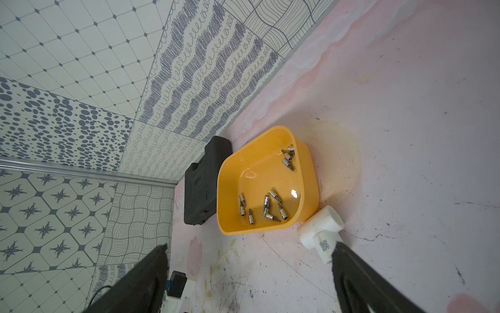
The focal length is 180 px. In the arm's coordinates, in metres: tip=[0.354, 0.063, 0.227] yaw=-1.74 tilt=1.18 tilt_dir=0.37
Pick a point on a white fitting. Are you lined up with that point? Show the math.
White fitting: at (318, 230)
Spot straight below the gripper: (383, 249)
Offset right in the image ≈ -0.061 m
Offset up in the image ≈ 0.020 m
Image right, in the arm's axes = (cos(yaw), sin(yaw)) = (cos(-1.74), sin(-1.74)) = (-0.168, -0.986)
Image up, in the arm's axes = (-sin(yaw), cos(yaw)) = (0.986, -0.168)
Move = offset right * image right + offset up * image up = -0.061 * (-0.168, -0.986) + 0.020 * (0.986, -0.168) = (0.030, 0.057) m
Target = tip + move = (0.354, 0.063) + (0.030, 0.057) = (0.384, 0.120) m
Distance to move = sqrt(0.030^2 + 0.057^2) = 0.064 m
Lined up (within 0.02 m)? 0.064 >= 0.02, so no
